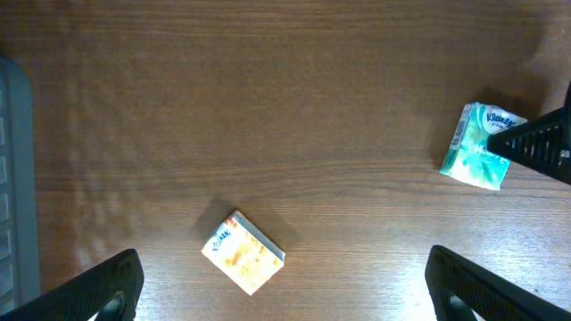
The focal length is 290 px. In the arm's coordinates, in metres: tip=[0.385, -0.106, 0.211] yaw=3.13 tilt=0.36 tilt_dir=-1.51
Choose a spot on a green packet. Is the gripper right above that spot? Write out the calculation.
Green packet: pixel (475, 166)
Where the gripper would land: (290, 172)
Gap right in the image ≈ 0.180 m
Gap up in the image ≈ 0.013 m
Image right, in the arm's axes = (cos(yaw), sin(yaw)) = (cos(3.13), sin(3.13)) = (-1.000, 0.012)
Image up, in the arm's axes = (-sin(yaw), cos(yaw)) = (-0.012, -1.000)
Move = gap right * image right + gap up * image up = 0.180 * (-1.000, 0.012) + 0.013 * (-0.012, -1.000) = (-0.180, -0.011) m
Goal = tip + move = (0.385, -0.106) + (-0.180, -0.011) = (0.205, -0.117) m
Distance to move = sqrt((-0.180)^2 + (-0.011)^2) = 0.180 m
Lined up (within 0.02 m)? 0.180 >= 0.02, so no
